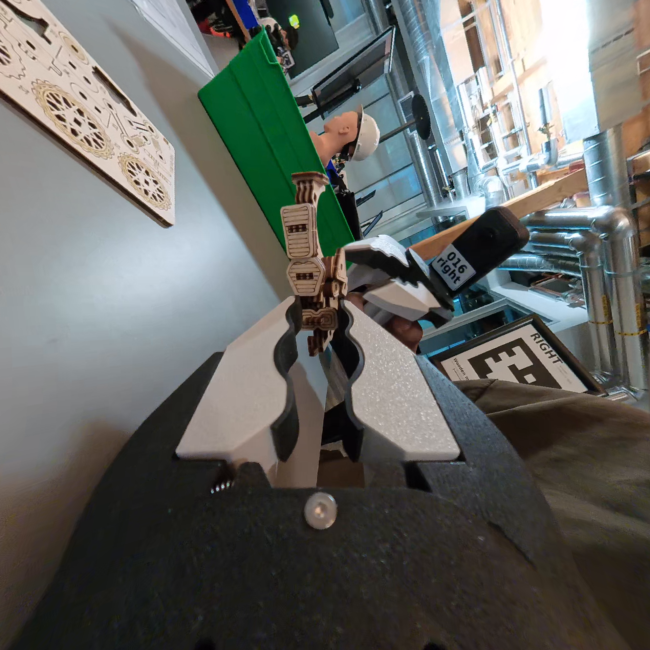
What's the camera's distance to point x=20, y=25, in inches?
4.9 inches or so.
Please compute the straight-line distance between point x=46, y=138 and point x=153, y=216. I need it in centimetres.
It comes to 5.1 centimetres.
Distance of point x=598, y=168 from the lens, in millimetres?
Roughly 2046 millimetres.
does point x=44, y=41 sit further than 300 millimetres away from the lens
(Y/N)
N
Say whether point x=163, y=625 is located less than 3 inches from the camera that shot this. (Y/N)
Y
